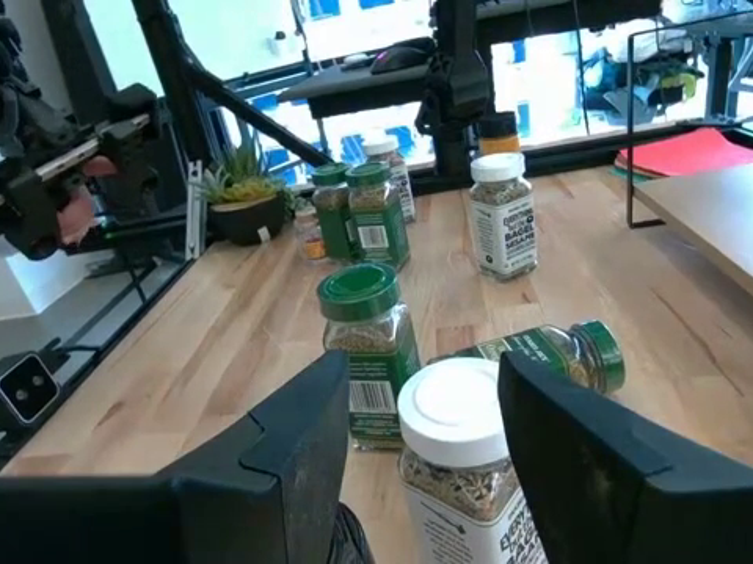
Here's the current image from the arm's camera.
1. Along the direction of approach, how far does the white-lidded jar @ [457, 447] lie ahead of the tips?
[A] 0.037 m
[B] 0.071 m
[A] 0.037 m
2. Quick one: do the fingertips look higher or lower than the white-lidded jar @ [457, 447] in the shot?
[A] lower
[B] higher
[B] higher
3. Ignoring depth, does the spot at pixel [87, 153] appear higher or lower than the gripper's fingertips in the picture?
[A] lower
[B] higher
[B] higher
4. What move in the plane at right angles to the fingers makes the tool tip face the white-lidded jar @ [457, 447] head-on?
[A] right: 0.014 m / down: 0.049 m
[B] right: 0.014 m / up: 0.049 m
[A] right: 0.014 m / down: 0.049 m
